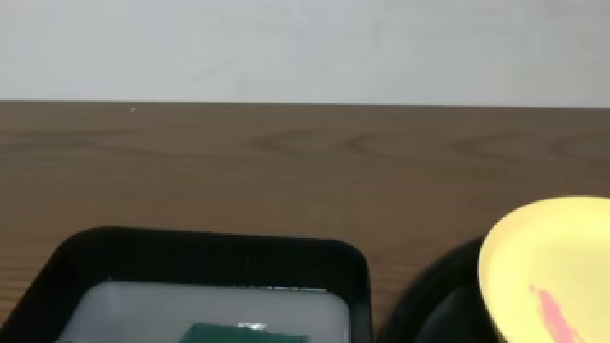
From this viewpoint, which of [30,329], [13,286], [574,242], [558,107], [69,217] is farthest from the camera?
[558,107]

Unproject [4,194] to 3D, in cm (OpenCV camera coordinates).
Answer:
(-25.3, 1.9, 43.9)

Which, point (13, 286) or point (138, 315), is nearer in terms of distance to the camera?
point (138, 315)

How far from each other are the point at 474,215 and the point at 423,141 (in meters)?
0.129

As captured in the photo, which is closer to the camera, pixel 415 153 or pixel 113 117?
pixel 415 153

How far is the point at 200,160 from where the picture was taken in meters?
0.496

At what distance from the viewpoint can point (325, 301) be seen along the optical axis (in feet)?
1.096

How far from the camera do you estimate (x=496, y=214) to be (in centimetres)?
43.0

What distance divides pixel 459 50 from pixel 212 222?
346 millimetres

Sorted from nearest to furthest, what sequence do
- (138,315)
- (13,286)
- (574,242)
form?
(138,315), (13,286), (574,242)

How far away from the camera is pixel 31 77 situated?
23.48 inches

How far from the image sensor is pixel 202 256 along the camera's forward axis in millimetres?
336

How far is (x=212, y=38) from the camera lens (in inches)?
22.73

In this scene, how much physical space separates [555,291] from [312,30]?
1.190ft

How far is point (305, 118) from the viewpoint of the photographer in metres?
0.581

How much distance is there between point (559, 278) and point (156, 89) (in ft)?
1.490

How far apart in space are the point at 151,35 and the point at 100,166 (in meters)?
0.170

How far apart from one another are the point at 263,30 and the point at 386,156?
0.195 meters

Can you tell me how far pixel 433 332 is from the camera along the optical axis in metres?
0.317

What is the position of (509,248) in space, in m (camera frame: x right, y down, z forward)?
(0.135, 0.051, 0.355)

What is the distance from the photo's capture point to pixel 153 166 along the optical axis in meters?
0.485

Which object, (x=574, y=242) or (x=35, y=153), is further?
(x=35, y=153)

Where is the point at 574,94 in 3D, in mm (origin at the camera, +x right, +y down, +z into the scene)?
(307, -88, 615)
